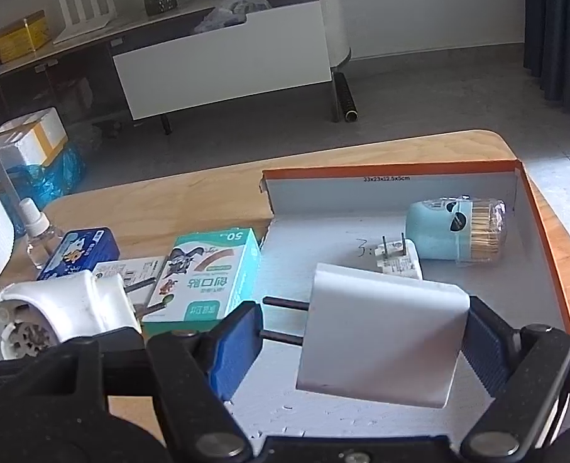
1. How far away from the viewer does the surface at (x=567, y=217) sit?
Around 87.4 centimetres.
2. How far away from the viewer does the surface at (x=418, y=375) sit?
Around 11.9 centimetres.
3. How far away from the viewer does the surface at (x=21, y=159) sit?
Around 117.7 centimetres.
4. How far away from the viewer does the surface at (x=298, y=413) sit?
Around 27.0 centimetres.
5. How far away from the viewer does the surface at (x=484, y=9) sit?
Around 143.6 centimetres.
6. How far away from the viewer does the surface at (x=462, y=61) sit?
Around 155.8 centimetres.
